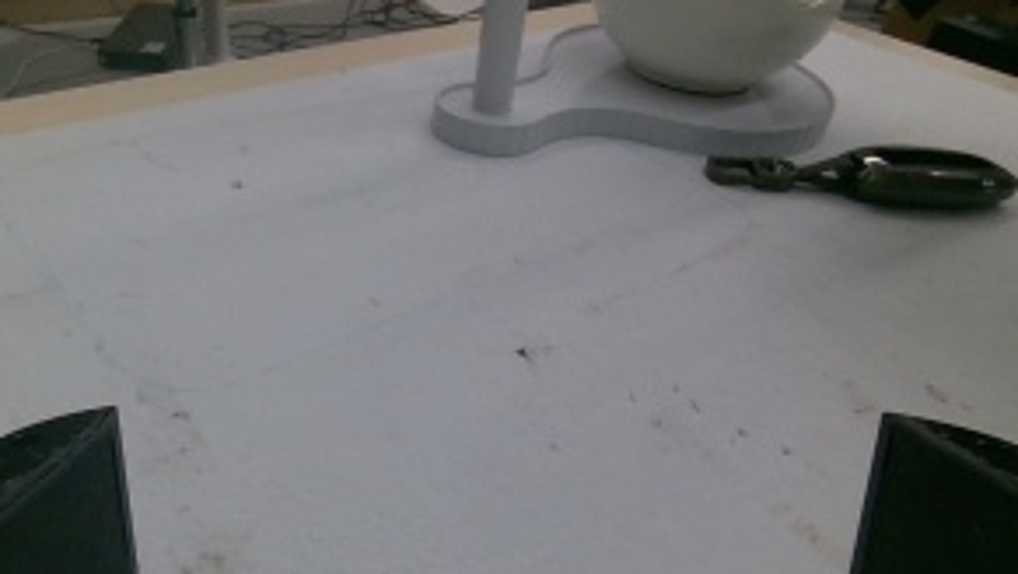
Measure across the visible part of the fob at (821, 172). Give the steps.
Physical span ~ 15.2 cm
Opposite edges: (708, 166), (1015, 184)
Apparent span = sqrt((1015 - 708)**2 + (184 - 166)**2) = 308 px
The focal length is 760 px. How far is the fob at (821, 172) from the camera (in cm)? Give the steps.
Distance = focal length * physical span / apparent span = 760 * 15.2 / 308 = 37.5 cm
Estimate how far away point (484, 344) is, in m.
0.272
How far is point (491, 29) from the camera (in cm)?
36.4
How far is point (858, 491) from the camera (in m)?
0.233
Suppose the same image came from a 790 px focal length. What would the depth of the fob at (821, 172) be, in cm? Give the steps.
Distance = focal length * physical span / apparent span = 790 * 15.2 / 308 = 39.0 cm
